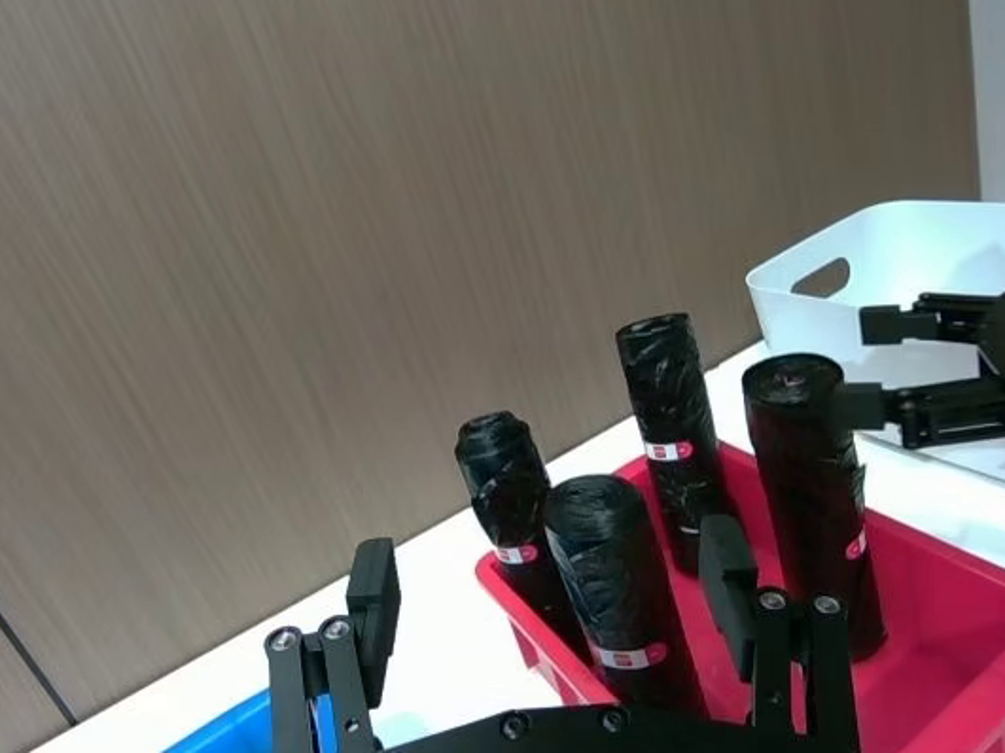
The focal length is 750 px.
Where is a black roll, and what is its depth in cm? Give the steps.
Pixel: (597, 517)
Edges: (577, 615), (669, 586)
Span in the image = √((669 - 577)² + (615 - 586)²) = 96 px
Real span ≈ 4.0 cm
Depth = focal length · real span / span in the image = 750 · 4.0 / 96 = 31.2 cm
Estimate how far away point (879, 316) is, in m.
0.360
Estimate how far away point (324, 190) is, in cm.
52.7
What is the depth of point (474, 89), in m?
0.563
